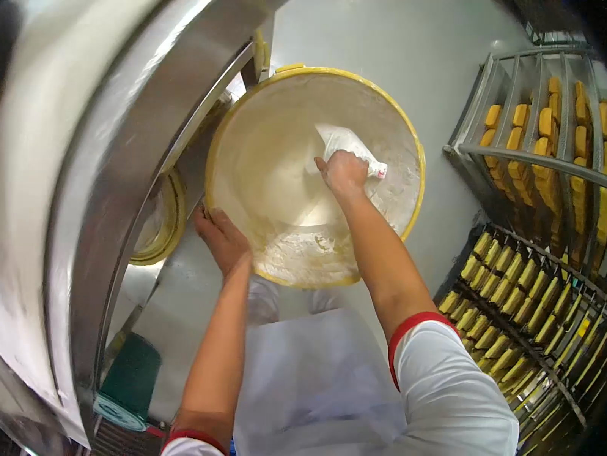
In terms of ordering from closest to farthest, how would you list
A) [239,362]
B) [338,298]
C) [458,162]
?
[239,362]
[338,298]
[458,162]

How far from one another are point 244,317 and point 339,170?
0.351 metres

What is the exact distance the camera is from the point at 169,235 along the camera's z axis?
27.26 inches

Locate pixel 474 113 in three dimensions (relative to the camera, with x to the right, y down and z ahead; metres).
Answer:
(0.855, -0.556, 0.822)

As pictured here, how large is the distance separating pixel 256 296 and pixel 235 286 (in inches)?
17.99

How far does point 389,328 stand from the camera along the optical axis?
0.928ft

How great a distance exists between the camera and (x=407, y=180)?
0.504 meters

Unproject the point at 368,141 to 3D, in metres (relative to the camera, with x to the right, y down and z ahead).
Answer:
(0.184, -0.238, 0.606)

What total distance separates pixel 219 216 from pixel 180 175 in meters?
0.419

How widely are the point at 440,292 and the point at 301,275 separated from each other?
124.3 cm

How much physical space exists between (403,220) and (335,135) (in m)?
0.263

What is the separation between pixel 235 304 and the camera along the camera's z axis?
359mm

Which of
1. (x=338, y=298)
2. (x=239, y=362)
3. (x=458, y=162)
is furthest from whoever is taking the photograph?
(x=458, y=162)

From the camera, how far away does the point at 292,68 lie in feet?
1.177

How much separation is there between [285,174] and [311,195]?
0.413 feet

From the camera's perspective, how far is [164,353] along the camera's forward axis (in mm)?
1244

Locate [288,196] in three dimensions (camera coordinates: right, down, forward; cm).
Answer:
(-5.2, -11.1, 81.7)

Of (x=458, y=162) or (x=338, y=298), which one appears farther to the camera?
(x=458, y=162)

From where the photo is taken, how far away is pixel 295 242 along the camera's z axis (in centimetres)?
68.9

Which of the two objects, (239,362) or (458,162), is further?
(458,162)

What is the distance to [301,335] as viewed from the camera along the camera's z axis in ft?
1.843

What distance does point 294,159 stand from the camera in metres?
0.786
